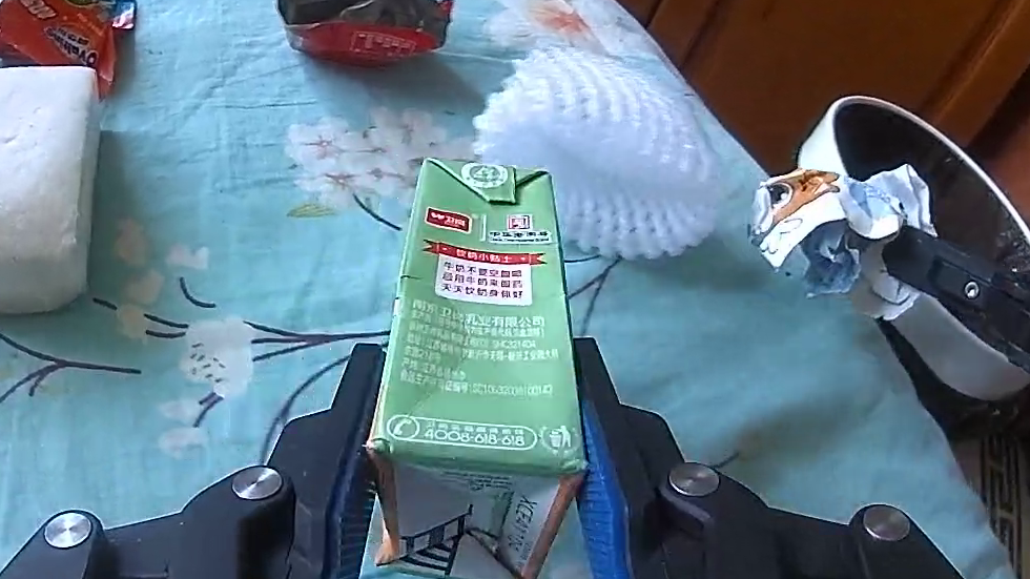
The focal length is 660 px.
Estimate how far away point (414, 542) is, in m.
0.098
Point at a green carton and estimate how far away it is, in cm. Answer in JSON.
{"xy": [479, 464], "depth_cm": 8.7}
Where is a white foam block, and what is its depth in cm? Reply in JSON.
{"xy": [6, 227], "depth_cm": 15.1}
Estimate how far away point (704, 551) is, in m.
0.063
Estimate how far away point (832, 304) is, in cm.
25.1
